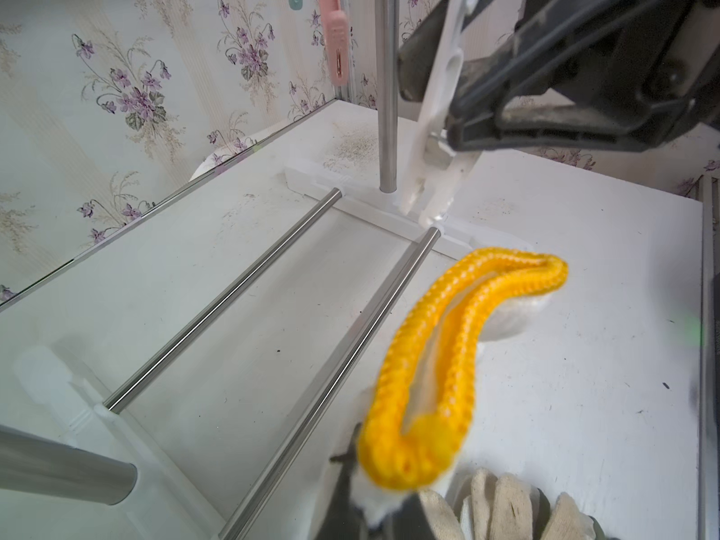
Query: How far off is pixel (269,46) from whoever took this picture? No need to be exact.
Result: 60 cm
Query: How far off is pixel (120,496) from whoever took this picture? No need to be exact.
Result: 21 cm
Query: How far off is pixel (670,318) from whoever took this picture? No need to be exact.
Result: 32 cm
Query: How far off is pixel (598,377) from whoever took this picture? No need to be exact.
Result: 29 cm
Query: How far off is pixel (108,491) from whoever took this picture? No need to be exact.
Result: 20 cm
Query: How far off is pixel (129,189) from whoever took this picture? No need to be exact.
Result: 51 cm
